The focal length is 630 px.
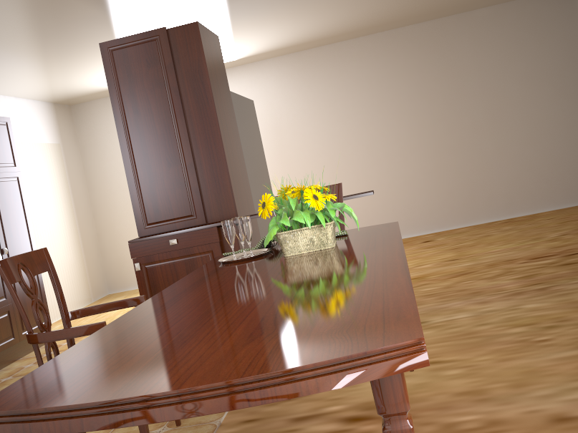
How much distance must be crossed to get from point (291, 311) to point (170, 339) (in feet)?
0.79

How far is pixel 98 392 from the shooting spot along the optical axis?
1.00 meters

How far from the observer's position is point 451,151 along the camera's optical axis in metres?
7.38

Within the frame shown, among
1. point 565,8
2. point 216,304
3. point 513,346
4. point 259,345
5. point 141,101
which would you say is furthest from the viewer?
point 565,8

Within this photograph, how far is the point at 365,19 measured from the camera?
6.51 m

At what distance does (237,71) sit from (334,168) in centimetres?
169

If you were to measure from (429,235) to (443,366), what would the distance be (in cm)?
446

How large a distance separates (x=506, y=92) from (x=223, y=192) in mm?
4300

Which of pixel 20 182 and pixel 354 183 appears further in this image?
pixel 354 183

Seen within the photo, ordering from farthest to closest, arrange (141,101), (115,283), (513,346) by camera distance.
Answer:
(115,283)
(141,101)
(513,346)

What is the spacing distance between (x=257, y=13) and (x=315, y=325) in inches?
185

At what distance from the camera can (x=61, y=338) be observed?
2.05 meters

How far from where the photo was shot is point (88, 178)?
8075 mm

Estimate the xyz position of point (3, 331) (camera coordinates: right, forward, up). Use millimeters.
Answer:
(-2234, 5067, -892)

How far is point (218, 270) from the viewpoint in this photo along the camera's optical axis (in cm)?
214

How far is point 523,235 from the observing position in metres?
6.02

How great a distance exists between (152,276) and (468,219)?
436 cm

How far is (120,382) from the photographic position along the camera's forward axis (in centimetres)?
103

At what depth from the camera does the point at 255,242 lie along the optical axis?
15.6 feet

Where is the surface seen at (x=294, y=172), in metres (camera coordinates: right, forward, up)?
(0.06, 7.68, 0.54)

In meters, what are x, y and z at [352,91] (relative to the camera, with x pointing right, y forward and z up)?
(0.76, 7.48, 1.49)

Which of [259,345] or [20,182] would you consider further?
[20,182]

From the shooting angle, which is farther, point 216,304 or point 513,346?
point 513,346
